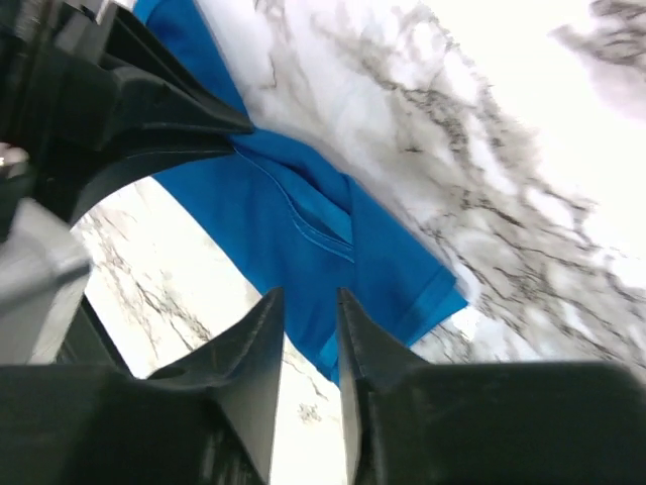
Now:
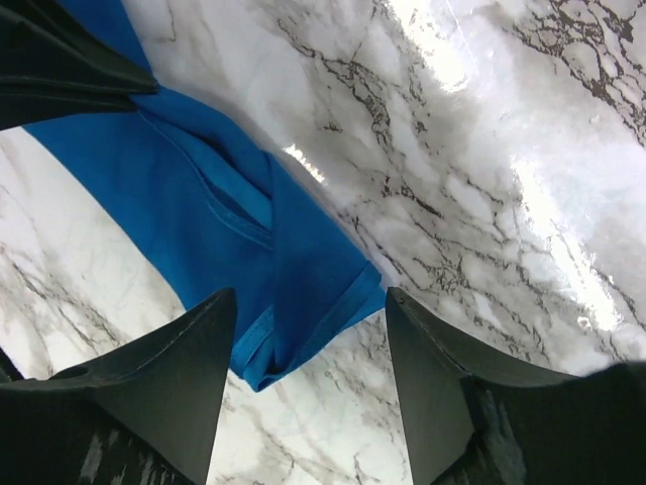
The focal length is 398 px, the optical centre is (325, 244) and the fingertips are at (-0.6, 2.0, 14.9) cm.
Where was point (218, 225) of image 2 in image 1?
[304, 242]
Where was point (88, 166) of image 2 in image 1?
[200, 196]
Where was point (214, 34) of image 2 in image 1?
[308, 79]
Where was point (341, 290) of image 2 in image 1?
[417, 294]
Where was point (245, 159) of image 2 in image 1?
[327, 182]
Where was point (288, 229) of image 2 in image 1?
[366, 242]
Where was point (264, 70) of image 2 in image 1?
[351, 104]
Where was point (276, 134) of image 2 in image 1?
[362, 159]
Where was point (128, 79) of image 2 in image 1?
[232, 122]
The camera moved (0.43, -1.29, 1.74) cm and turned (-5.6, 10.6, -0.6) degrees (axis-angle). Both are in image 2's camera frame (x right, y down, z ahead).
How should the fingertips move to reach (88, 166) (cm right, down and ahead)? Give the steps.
In image 1: (200, 196)
Lens distortion: small, but the parallax is too slight for a reliable depth
Estimated depth ≈ 20.1 cm
Right of the camera ≈ -12.2 cm
Down from the camera ≈ -4.0 cm
Offset = (right, down, depth) - fingertips = (-12.2, -4.0, 20.1) - (-0.6, 2.0, 14.9) = (-11.6, -6.0, 5.2) cm
Would the fingertips close on that exact spot? no
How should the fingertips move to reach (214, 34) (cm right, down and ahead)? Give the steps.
In image 1: (308, 79)
Lens distortion: small, but the parallax is too slight for a reliable depth
Estimated depth ≈ 17.0 cm
Right of the camera = (x - centre x) × depth / focal length = (214 - 325) × 17.0 / 398 = -4.7 cm
Down from the camera = (y - centre y) × depth / focal length = (34 - 244) × 17.0 / 398 = -9.0 cm
Offset = (right, down, depth) - fingertips = (-4.7, -9.0, 17.0) - (-0.6, 2.0, 14.9) = (-4.1, -11.0, 2.1) cm
Would the fingertips close on that exact spot? no
